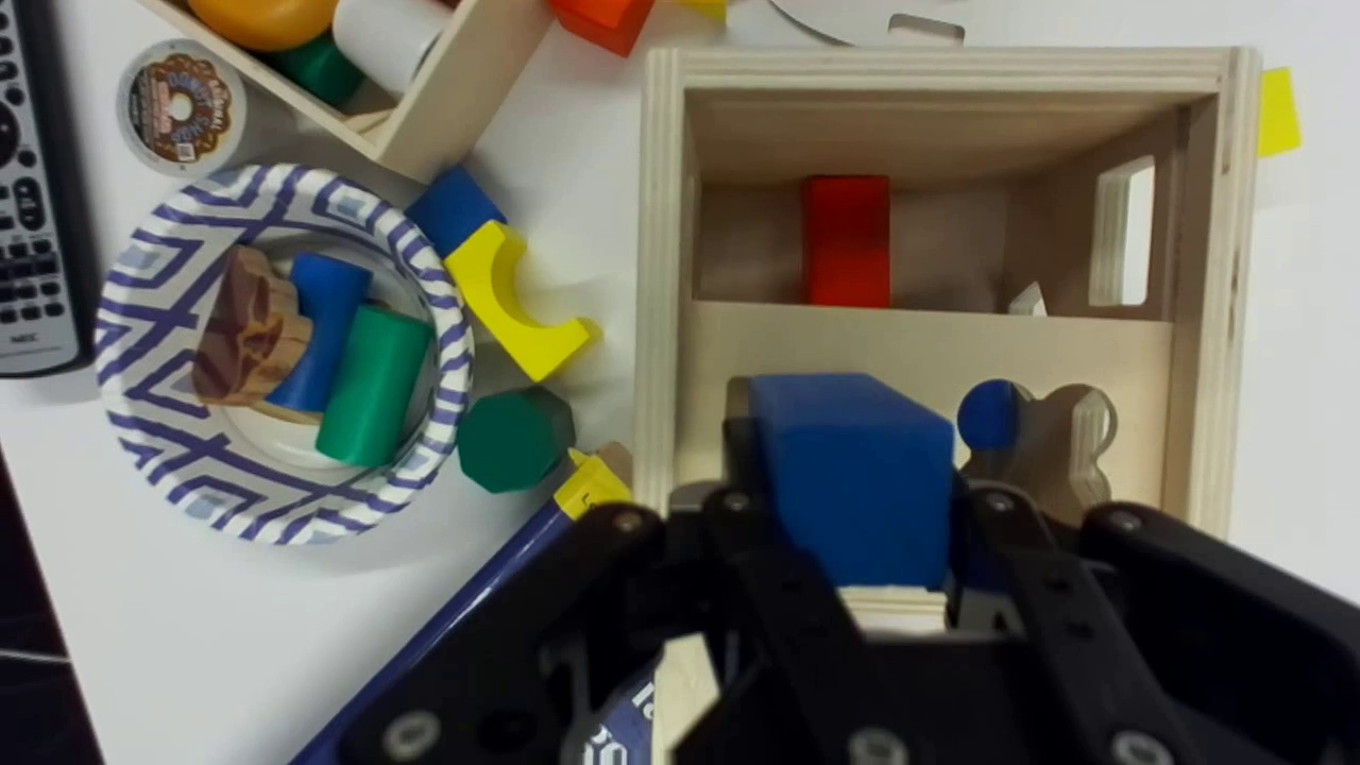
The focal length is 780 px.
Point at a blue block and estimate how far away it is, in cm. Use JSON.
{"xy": [861, 458], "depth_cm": 13.4}
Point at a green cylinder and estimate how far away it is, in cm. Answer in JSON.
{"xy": [374, 387], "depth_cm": 29.9}
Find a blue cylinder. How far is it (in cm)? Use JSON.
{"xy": [330, 320], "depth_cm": 29.4}
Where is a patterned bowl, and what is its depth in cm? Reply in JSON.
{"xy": [143, 366], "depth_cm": 31.1}
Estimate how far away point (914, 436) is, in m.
0.13
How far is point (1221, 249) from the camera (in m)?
0.18
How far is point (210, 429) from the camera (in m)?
0.33
